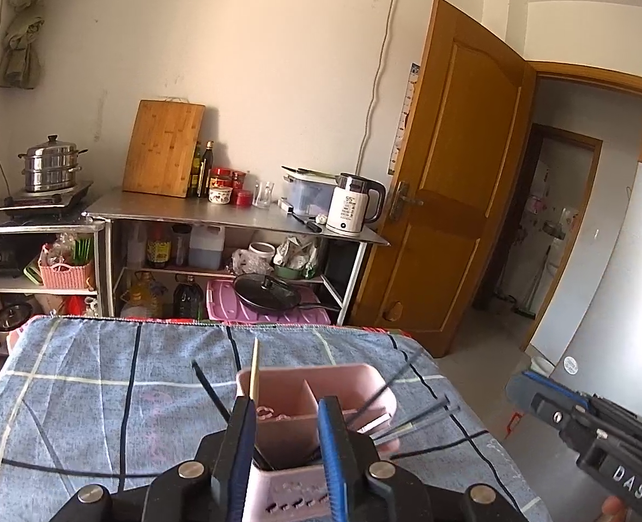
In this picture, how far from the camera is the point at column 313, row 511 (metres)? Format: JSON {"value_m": 0.281}
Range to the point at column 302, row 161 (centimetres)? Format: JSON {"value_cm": 162.7}
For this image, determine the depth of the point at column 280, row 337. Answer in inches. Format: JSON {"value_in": 23.0}
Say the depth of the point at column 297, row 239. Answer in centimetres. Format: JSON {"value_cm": 153.6}
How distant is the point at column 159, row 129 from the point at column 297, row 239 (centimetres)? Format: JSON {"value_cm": 81.9}
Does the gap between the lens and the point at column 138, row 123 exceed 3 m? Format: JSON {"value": false}
